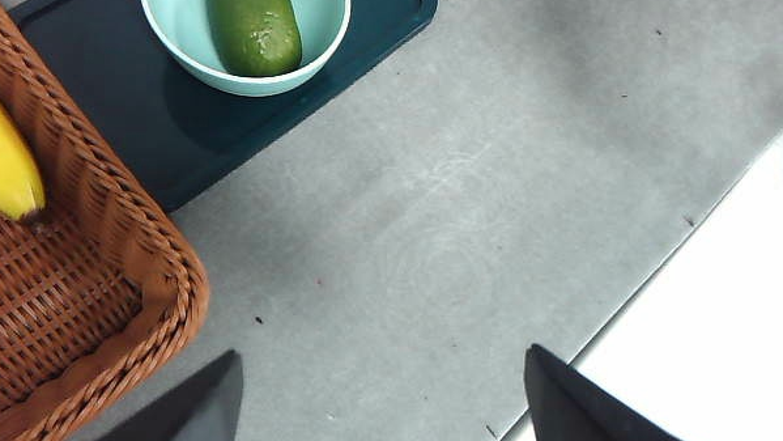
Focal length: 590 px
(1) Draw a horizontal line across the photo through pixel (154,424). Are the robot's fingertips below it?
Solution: No
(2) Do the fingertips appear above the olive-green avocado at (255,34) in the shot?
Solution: No
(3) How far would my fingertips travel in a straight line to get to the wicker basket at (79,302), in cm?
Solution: 27 centimetres
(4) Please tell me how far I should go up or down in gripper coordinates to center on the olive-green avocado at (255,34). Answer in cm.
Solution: Up: 5 centimetres
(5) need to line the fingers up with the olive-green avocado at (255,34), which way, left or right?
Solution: Left
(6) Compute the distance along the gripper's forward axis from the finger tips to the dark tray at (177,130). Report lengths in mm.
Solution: 271 millimetres
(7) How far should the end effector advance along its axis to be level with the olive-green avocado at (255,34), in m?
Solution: 0.27 metres
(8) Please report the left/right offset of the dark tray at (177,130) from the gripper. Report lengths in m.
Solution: Left: 0.13 metres
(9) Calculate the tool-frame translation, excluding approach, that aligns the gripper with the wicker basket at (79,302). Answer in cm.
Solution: Left: 17 centimetres, down: 9 centimetres
